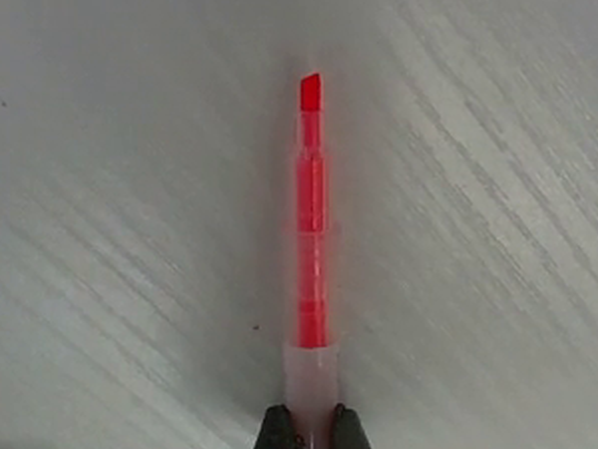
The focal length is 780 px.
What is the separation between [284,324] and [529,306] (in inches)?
1.80

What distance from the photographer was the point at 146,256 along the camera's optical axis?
0.139 m

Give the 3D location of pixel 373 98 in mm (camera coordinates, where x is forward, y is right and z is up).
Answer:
(131, 12, 20)

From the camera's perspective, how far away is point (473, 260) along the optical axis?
0.140 m

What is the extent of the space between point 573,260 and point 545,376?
24 mm

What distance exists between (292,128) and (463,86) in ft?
0.096

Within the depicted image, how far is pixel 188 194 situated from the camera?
0.136 meters

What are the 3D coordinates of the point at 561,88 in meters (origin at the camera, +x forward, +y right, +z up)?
(0.131, 0.044, 0.022)

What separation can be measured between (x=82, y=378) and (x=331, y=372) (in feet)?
0.154

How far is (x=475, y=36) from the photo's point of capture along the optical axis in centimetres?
12.9

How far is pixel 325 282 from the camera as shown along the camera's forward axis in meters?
0.141

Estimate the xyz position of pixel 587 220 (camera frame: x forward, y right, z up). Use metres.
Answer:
(0.138, 0.051, 0.001)

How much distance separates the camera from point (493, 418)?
0.491 ft

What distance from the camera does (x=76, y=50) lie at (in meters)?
0.129

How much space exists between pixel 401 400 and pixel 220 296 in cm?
4.1

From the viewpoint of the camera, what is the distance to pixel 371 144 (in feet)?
0.439

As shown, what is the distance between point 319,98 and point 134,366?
60mm

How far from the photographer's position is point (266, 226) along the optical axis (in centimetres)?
13.7
